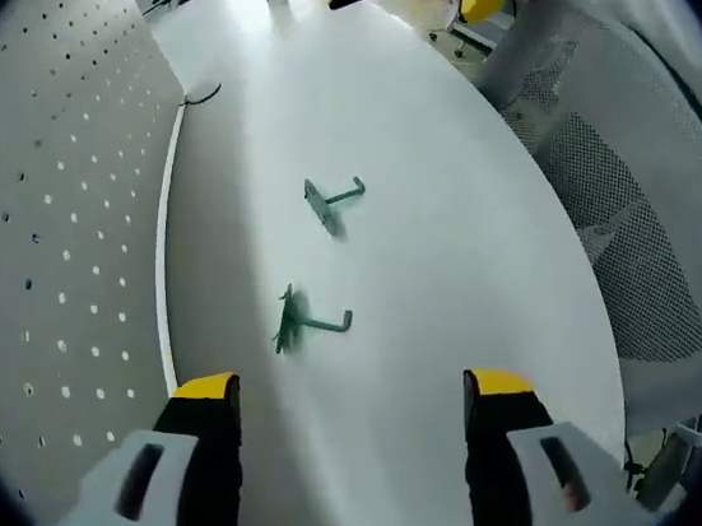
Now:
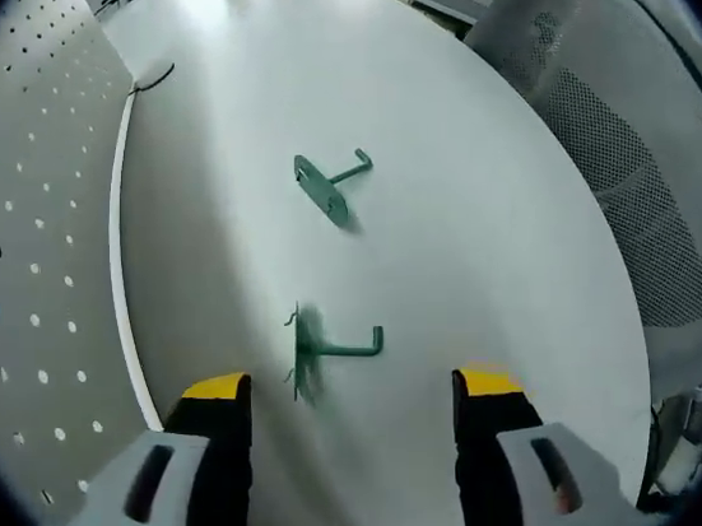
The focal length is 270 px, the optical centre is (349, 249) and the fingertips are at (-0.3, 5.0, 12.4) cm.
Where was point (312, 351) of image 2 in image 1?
[295, 321]
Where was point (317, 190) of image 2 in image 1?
[318, 207]
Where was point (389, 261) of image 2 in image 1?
[366, 264]
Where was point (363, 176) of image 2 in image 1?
[356, 198]
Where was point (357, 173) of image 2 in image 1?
[351, 196]
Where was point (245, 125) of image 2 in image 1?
[273, 147]
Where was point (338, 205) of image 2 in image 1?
[331, 220]
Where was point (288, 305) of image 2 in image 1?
[284, 285]
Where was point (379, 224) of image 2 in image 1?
[362, 236]
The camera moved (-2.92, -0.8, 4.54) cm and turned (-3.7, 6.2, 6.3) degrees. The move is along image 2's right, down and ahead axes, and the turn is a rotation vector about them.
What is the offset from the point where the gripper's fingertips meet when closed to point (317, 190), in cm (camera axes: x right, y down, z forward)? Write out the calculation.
Match in image 1: (318, 207)
Lens distortion: small
Without the rotation = (318, 207) rotated by (3.7, -6.2, -6.3) degrees = (282, 193)
Parallax in x = 282 - 317 = -35 px
Pixels from centre = 282 - 349 = -67 px
Depth = (focal length * move right - pixels from centre * move ahead) / parallax = (270 * (-2.92) - (-67) * 4.54) / (-35) = (-788.4 - (-304.18)) / (-35) = -484.22 / (-35) = 13.8 cm
Right of the camera = (x - centre x) * depth / focal length = (317 - 349) * 13.8 / 270 = -1.6 cm
Down from the camera = (y - centre y) * depth / focal length = (190 - 249) * 13.8 / 270 = -3.0 cm
From the fingertips = (right, down, depth) - fingertips = (-1.6, -3.0, 13.8) - (-0.3, 5.0, 12.4) = (-1.3, -8.0, 1.4) cm
Between the fingers? no
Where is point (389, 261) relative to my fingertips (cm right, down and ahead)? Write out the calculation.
Match in image 1: (366, 264)
Lens distortion: small
Without the rotation = (366, 264) rotated by (3.7, -6.2, -6.3) degrees = (337, 246)
Parallax in x = 337 - 389 = -52 px
Pixels from centre = 337 - 349 = -12 px
Depth = (focal length * move right - pixels from centre * move ahead) / parallax = (270 * (-2.92) - (-12) * 4.54) / (-52) = (-788.4 - (-54.48)) / (-52) = -733.92 / (-52) = 14.1 cm
Right of the camera = (x - centre x) * depth / focal length = (389 - 349) * 14.1 / 270 = 2.1 cm
Down from the camera = (y - centre y) * depth / focal length = (261 - 249) * 14.1 / 270 = 0.6 cm
From the fingertips = (right, down, depth) - fingertips = (2.1, 0.6, 14.1) - (-0.3, 5.0, 12.4) = (2.4, -4.4, 1.7) cm
Between the fingers? no
